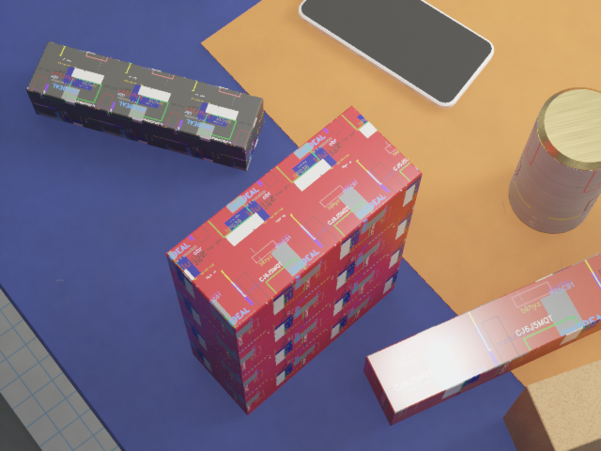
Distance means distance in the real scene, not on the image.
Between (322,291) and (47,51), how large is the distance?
339 millimetres

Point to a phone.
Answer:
(405, 43)

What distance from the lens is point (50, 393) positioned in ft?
4.84

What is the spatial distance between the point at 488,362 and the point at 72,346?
0.31 metres

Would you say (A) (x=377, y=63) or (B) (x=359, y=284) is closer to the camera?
(B) (x=359, y=284)

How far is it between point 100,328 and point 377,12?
35.4cm

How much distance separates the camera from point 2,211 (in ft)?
2.93

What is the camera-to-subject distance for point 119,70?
0.90 metres

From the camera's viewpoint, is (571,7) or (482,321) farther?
(571,7)

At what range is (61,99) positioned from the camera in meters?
0.89

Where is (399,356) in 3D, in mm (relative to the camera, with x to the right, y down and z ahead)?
(71, 94, 808)

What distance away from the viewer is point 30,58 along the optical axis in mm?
949

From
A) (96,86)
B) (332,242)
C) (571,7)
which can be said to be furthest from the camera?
(571,7)

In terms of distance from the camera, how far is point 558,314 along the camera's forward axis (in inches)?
32.37

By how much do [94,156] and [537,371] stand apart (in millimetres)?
389

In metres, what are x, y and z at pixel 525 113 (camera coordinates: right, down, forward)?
(0.186, -0.093, 0.931)

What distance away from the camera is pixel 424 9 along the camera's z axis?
961mm

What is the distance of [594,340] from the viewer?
0.85 meters
